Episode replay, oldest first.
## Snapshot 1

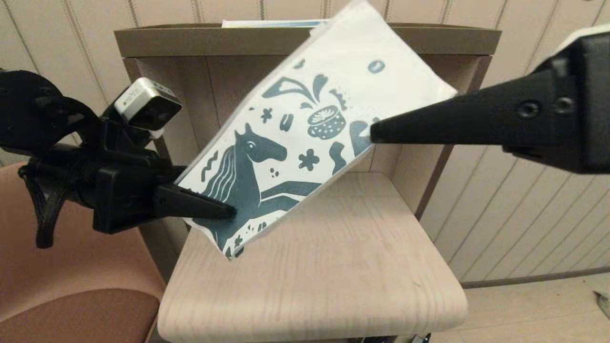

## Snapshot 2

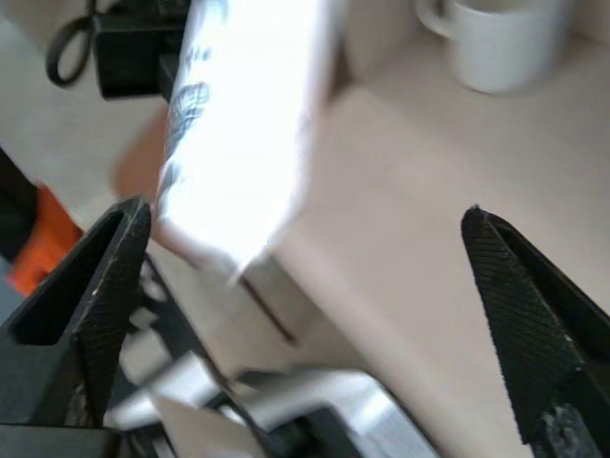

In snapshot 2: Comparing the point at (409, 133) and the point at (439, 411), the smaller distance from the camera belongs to the point at (439, 411).
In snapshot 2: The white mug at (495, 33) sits 39.5 centimeters from the camera.
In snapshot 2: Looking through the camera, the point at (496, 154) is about 43.0 centimeters away.
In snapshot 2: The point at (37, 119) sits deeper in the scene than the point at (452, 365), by 142.4 centimeters.
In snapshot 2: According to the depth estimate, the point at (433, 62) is 49.7 centimeters from the camera.
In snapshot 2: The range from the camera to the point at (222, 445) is 39.6 centimeters.
